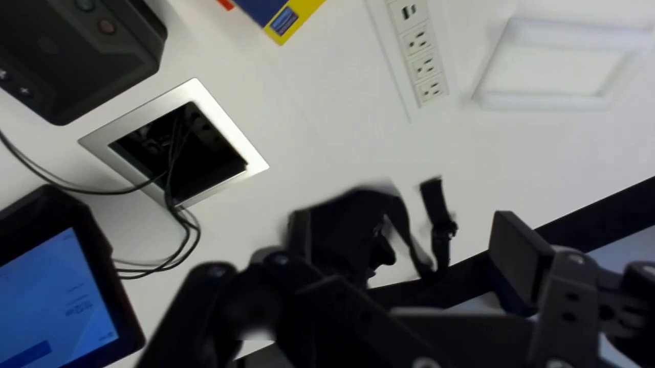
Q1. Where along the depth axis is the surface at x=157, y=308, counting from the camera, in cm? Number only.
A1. 74.1

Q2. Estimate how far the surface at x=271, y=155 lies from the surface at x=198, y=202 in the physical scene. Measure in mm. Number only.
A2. 138

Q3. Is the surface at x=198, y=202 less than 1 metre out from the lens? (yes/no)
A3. yes

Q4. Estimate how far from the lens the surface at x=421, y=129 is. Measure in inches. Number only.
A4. 21.4

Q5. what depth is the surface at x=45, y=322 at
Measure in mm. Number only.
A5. 411

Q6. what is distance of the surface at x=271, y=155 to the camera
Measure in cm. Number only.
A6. 51.8

